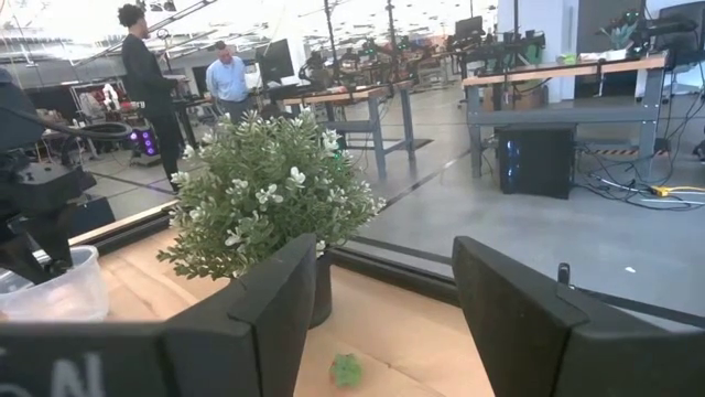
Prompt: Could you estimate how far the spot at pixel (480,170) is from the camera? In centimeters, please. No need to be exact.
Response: The z-distance from the camera to the spot at pixel (480,170) is 325cm.

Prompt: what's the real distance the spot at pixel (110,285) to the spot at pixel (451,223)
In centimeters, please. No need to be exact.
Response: distance from the spot at pixel (110,285) to the spot at pixel (451,223) is roughly 213cm

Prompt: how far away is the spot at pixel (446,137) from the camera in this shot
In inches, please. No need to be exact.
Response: The distance between the lens and the spot at pixel (446,137) is 145in.

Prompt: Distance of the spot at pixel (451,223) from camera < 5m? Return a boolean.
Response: true

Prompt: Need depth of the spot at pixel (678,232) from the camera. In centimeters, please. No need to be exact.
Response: The spot at pixel (678,232) is at a depth of 188cm.

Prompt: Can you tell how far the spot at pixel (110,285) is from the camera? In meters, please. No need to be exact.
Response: From the lens, the spot at pixel (110,285) is about 0.54m away.

